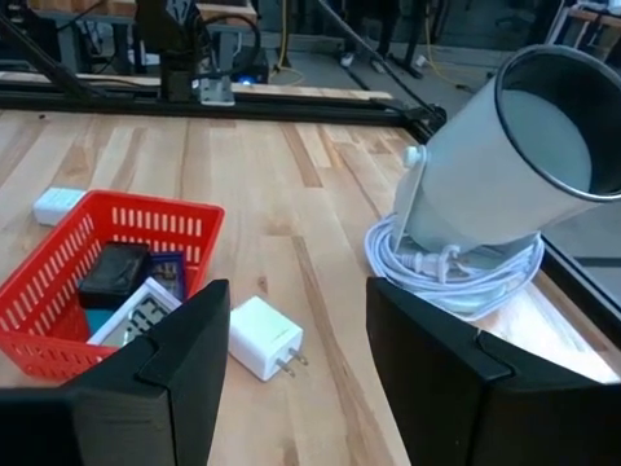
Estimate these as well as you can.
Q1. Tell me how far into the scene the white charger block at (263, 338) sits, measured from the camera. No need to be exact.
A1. 276 millimetres.

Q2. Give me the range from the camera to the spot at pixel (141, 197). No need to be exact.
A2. 330 millimetres.

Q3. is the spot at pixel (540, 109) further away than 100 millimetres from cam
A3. Yes.

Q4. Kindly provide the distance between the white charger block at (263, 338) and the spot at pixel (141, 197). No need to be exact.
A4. 154 millimetres.

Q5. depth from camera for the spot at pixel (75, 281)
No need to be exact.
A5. 303 millimetres.

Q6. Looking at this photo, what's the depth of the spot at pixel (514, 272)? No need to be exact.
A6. 364 millimetres.

